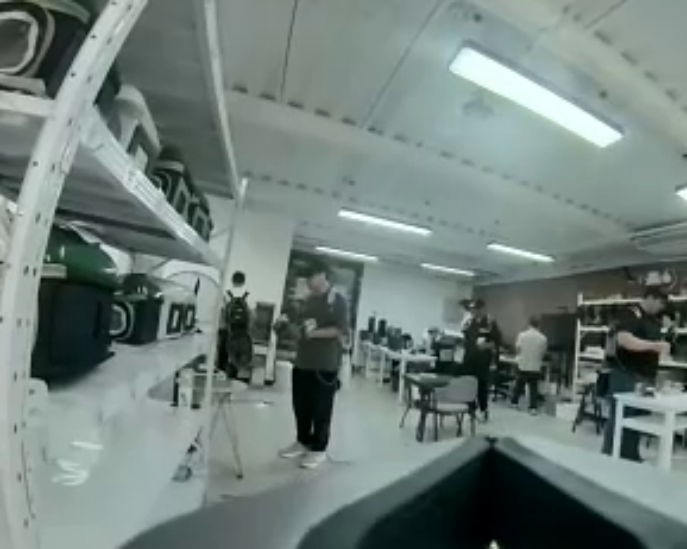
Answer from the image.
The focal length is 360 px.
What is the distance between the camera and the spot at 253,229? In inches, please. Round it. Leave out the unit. 211
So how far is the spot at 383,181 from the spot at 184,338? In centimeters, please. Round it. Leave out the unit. 297
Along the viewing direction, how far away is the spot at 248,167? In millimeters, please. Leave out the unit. 4612
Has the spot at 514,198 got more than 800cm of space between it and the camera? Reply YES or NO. NO
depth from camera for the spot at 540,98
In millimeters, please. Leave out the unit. 1553
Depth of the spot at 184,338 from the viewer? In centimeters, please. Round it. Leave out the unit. 181
